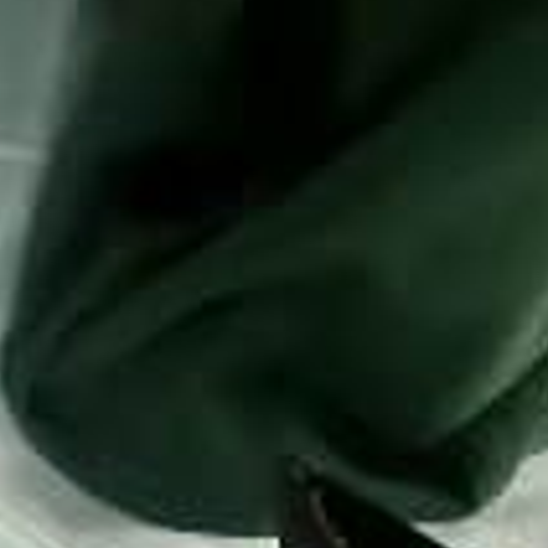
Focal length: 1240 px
Find the depth of the surface at (478, 524). In centimetres, please.

about 51.1 cm

How far off is the surface at (69, 504) from the surface at (116, 38), in centimetres?

about 11.9 cm

how far is the surface at (12, 105) from the surface at (95, 462) in real life
In centimetres, please.

about 9.3 cm

What is the depth value of the surface at (69, 504), in centimetres?

about 30.9 cm

Tell me the distance from the viewpoint to the surface at (116, 38). In centimetres, please.

about 26.1 cm

Depth of the surface at (142, 49) from the viewer, in centimetres?

about 26.1 cm

I'd like the distance from the camera to the surface at (49, 219). In centimetres, please.

about 26.7 cm

